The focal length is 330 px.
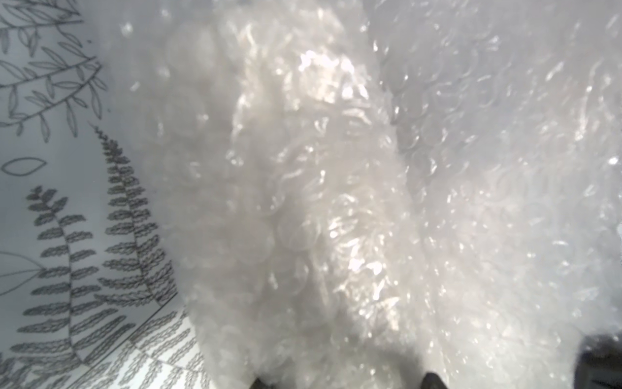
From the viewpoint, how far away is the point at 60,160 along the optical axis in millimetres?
104

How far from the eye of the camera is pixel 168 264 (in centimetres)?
11.8

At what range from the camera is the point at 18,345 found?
0.336 ft

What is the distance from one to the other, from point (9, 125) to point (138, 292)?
0.056 m

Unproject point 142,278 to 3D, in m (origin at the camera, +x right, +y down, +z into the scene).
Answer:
(-0.055, 0.026, 0.115)

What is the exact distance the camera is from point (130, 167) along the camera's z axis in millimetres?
111

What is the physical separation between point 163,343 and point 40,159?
0.215 feet

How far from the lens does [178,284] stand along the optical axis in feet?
0.392

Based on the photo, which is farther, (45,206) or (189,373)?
(189,373)

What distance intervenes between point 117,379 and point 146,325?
0.018 m

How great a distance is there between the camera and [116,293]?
0.112 meters

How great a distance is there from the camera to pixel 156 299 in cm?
11.7

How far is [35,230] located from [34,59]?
4.5cm

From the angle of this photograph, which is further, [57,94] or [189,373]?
[189,373]

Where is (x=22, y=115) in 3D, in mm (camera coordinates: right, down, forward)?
(-79, -20, 100)

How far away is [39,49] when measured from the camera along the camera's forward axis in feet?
0.330

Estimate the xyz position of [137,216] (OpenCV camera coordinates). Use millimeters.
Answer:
(-56, 7, 113)

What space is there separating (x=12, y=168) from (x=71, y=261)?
2.8cm

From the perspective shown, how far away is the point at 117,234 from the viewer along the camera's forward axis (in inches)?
4.38
